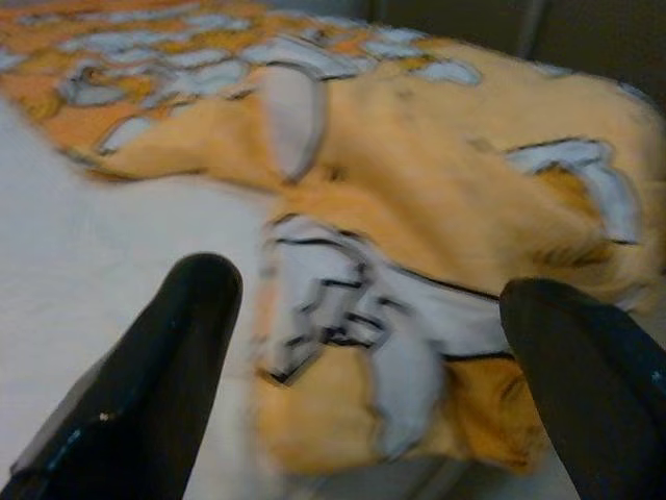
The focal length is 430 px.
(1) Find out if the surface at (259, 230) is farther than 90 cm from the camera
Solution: No.
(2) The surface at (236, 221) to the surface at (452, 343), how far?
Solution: 21.0 cm.
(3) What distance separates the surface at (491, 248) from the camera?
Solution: 34.3 cm.
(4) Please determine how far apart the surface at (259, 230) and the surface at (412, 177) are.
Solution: 13.8 cm.
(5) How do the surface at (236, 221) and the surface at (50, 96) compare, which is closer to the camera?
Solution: The surface at (236, 221).
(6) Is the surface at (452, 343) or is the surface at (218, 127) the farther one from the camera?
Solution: The surface at (218, 127).
